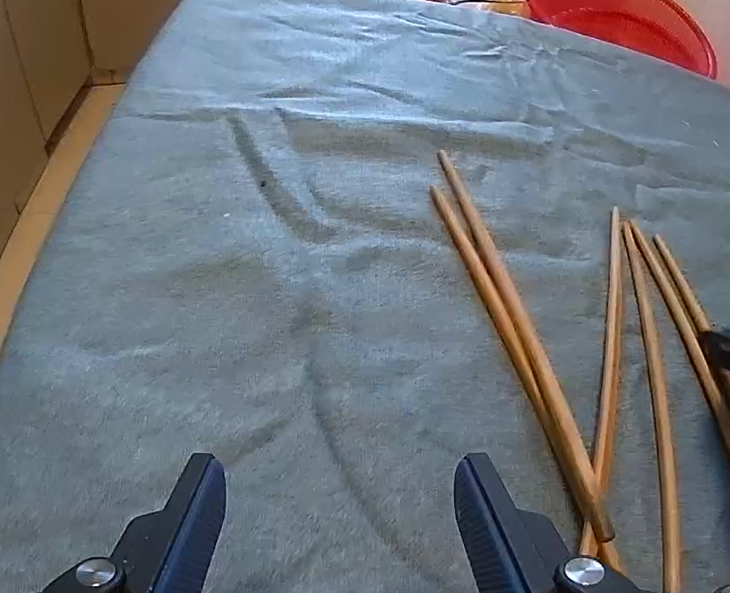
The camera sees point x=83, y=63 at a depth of one thousand three hundred seventy-five millimetres.
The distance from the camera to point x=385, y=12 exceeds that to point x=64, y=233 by one hundred eighty-six millimetres.
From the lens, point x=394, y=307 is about two hundred fifty-six millimetres away.
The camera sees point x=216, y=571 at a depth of one hundred seventy-six millimetres.
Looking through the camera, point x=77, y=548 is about one hundred seventy millimetres away.
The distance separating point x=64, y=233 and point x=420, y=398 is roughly two hundred one millimetres.
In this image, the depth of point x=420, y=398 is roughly two hundred thirty millimetres.
